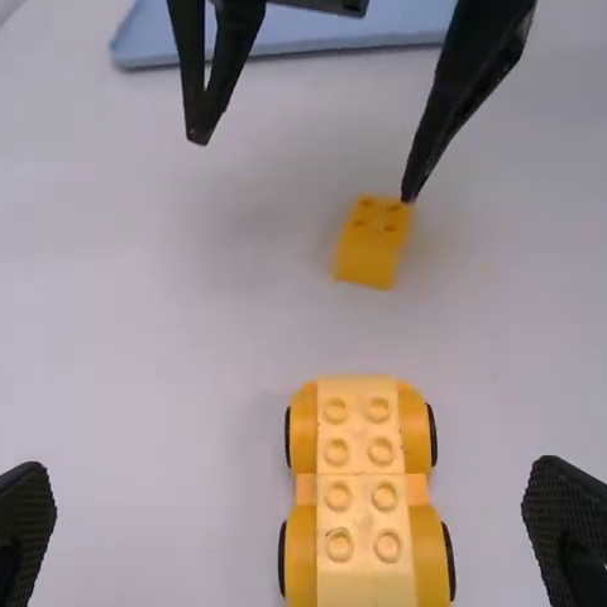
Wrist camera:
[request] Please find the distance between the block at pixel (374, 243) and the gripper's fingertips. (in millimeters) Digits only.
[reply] 186
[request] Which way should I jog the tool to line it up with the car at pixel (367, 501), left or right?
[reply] right
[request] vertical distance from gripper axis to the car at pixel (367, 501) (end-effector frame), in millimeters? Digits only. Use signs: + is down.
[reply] 64
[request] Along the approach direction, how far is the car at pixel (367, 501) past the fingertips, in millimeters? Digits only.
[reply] 55
